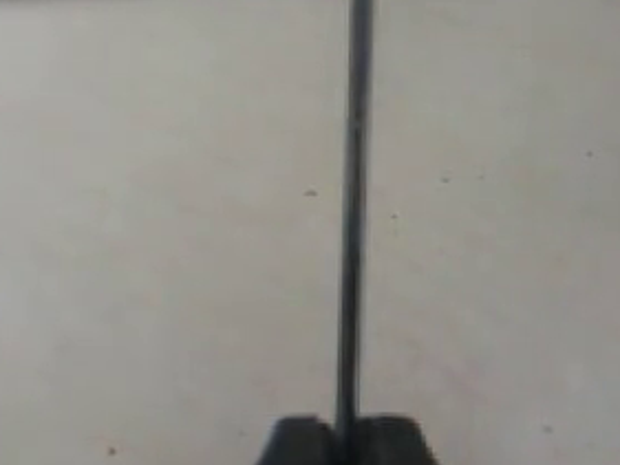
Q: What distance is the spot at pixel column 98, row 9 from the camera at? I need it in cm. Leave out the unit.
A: 24.9
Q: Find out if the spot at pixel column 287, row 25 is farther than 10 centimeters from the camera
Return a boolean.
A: true
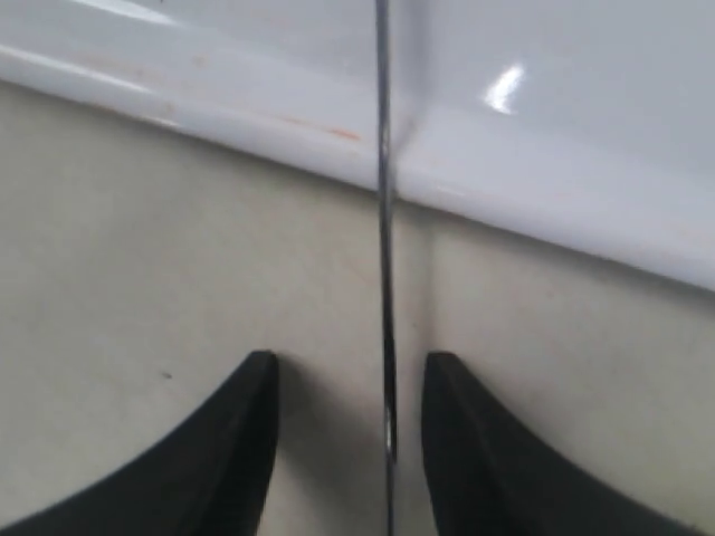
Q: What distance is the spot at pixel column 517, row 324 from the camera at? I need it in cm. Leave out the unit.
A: 11.9
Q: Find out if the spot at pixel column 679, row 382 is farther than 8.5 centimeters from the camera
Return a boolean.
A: true
